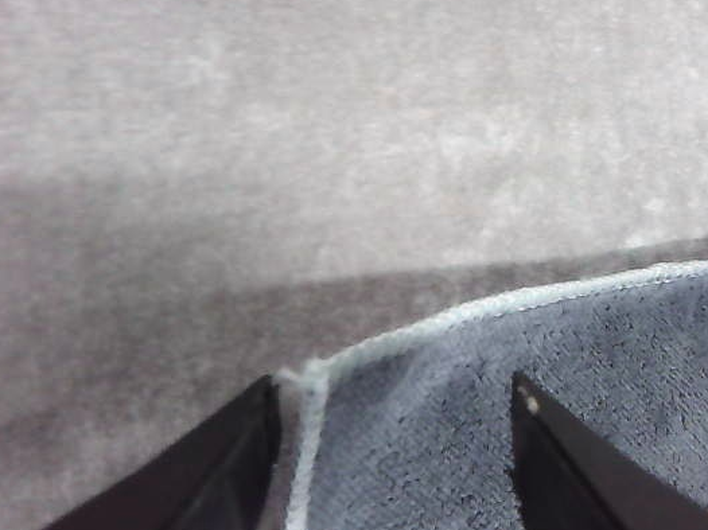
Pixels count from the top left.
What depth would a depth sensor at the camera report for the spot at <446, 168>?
Depth: 164 mm.
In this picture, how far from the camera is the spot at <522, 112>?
180 mm.
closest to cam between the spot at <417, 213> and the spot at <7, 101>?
The spot at <7, 101>, I think.
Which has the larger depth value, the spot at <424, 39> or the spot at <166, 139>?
The spot at <424, 39>, it's more distant.
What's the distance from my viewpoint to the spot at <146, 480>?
The camera is 87 mm from the spot at <146, 480>.
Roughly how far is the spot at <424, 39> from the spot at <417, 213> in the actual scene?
Around 49 mm.
